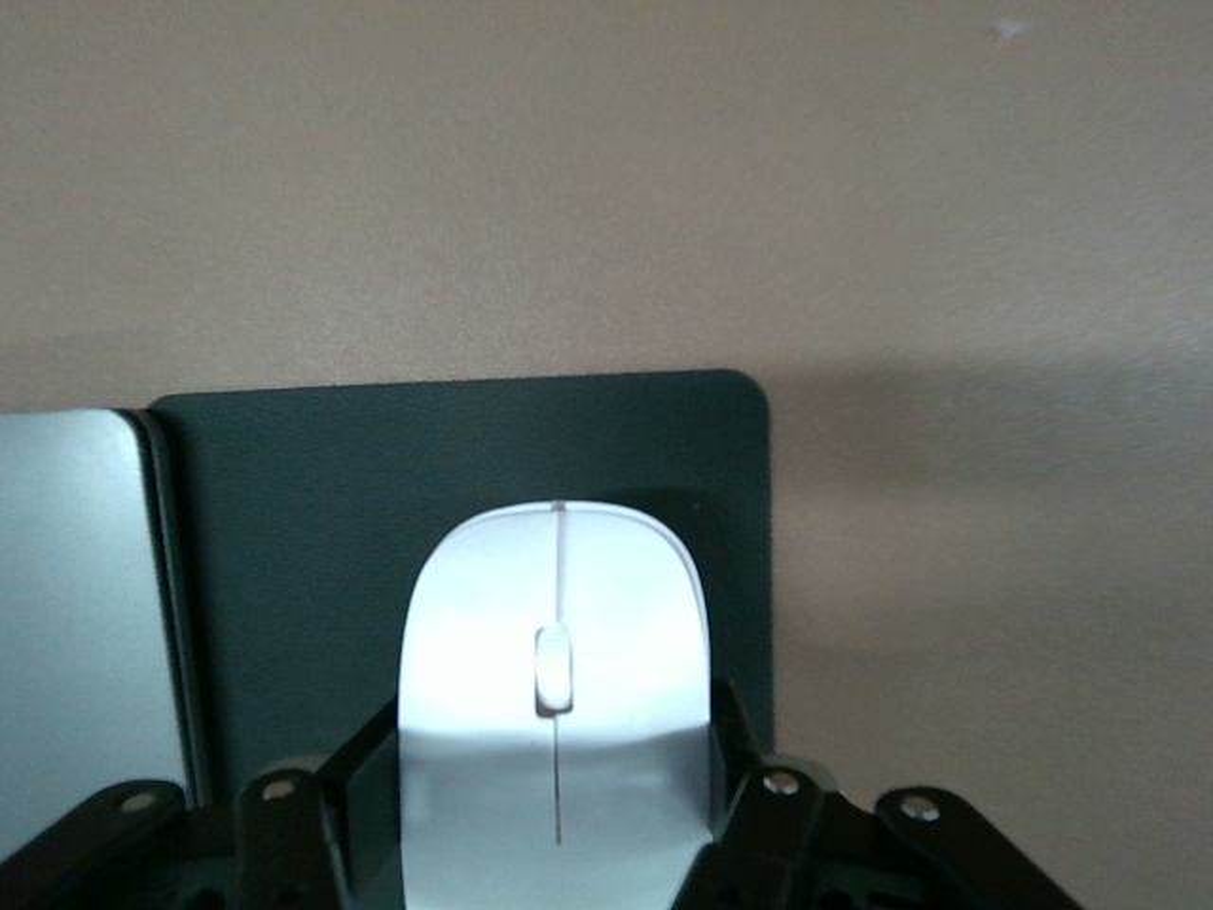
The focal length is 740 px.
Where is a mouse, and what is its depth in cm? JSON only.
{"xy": [558, 658], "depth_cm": 12.5}
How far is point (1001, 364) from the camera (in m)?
0.173
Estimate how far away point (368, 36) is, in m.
0.179
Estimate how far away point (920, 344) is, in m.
0.174
